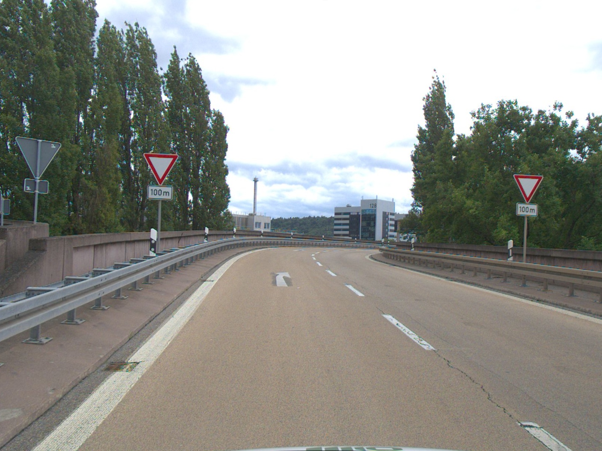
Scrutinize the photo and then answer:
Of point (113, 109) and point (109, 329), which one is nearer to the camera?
point (109, 329)

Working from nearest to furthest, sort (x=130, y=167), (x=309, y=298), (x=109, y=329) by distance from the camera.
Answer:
(x=109, y=329) < (x=309, y=298) < (x=130, y=167)

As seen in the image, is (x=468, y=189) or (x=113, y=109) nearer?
(x=468, y=189)

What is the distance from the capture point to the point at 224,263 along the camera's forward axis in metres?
23.7

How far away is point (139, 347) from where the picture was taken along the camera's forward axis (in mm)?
7593

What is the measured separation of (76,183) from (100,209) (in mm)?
2249

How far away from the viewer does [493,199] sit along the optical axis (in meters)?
26.6

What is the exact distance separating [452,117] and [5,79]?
37496 mm

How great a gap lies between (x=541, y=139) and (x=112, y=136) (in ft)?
96.7

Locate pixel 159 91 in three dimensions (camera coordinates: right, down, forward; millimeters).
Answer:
(-11891, -10759, 51514)

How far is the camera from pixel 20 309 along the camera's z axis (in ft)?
18.5

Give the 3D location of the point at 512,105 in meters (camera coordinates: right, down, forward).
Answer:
(10.12, -5.47, 28.71)

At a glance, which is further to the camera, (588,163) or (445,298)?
(588,163)

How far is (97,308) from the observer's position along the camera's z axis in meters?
9.78

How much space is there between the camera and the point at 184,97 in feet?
192

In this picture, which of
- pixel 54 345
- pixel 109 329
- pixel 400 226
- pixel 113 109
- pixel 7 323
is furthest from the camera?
pixel 400 226

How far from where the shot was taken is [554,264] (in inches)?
669

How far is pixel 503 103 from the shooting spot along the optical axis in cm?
2866

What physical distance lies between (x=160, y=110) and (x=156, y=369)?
47.6 meters

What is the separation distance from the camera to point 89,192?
4162cm

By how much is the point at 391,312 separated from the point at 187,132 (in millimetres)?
50425

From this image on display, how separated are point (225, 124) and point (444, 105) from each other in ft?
70.9

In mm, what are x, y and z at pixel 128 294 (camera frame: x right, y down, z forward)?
(-3280, 1259, 11705)
